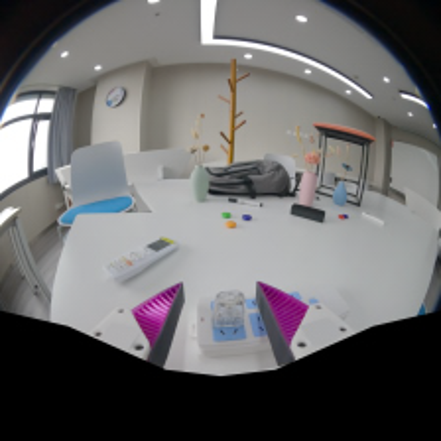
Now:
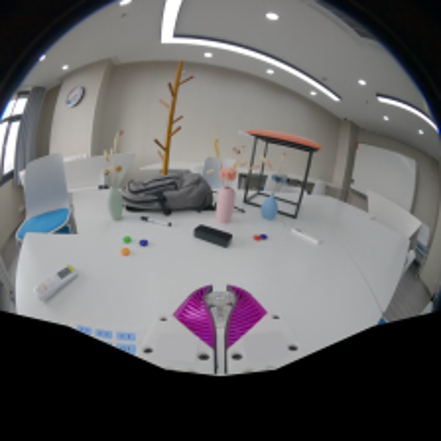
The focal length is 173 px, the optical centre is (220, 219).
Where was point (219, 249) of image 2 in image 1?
[317, 224]
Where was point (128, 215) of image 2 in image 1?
[212, 198]
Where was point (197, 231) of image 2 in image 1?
[294, 208]
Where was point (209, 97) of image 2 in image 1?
[255, 97]
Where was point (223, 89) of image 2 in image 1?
[266, 89]
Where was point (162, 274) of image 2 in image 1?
[281, 242]
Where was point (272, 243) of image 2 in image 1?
[353, 222]
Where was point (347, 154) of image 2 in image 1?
[384, 152]
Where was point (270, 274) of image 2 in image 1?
[364, 243]
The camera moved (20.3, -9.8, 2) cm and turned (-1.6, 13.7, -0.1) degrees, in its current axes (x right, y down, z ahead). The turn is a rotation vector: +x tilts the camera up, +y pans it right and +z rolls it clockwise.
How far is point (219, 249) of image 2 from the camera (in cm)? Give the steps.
Match in image 1: (317, 224)
Lens distortion: too large to triangulate
Depth ≈ 57.3 cm
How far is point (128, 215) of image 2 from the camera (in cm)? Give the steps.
Match in image 1: (212, 198)
Lens distortion: too large to triangulate
Depth ≈ 71.4 cm
